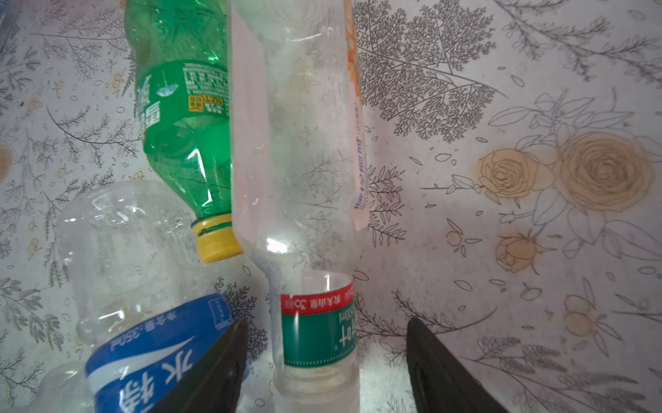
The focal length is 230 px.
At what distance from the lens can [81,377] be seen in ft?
0.589

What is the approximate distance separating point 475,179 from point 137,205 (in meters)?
0.186

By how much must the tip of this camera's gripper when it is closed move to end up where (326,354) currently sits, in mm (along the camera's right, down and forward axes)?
(1, 8, 0)

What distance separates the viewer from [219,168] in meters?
0.120

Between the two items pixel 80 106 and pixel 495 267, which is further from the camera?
pixel 80 106

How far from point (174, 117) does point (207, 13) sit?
0.071 m

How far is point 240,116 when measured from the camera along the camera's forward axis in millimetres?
103

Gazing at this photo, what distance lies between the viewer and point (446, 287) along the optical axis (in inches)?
4.98

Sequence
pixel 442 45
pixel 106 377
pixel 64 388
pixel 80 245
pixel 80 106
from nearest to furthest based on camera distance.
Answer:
pixel 106 377 < pixel 80 245 < pixel 442 45 < pixel 64 388 < pixel 80 106

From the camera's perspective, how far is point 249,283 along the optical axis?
15.5 cm

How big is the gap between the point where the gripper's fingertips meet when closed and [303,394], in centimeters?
2.7

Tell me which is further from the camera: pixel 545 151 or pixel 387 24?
pixel 387 24

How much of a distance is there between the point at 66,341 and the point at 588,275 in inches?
13.96

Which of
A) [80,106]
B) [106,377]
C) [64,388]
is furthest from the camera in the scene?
[80,106]

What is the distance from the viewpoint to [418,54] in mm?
148

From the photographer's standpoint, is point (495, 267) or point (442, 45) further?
point (442, 45)

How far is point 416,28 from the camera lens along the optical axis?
5.93 inches

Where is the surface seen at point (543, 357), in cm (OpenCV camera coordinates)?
(10.5, 7.1, 11.2)

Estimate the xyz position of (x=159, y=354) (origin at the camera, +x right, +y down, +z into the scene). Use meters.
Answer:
(-0.072, 0.062, 0.100)

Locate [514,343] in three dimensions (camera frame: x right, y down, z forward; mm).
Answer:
(94, 67, 116)

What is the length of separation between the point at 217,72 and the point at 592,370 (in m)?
0.230

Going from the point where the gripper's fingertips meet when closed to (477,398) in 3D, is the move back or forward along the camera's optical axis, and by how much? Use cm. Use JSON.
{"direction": "back", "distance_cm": 3.6}

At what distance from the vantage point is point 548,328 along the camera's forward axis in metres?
0.113

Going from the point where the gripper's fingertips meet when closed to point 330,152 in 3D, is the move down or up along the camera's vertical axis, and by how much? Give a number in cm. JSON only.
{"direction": "up", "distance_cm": 6.8}

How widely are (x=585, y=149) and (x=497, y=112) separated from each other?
0.045 metres

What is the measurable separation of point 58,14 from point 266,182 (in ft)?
1.178

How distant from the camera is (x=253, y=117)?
10.1 centimetres
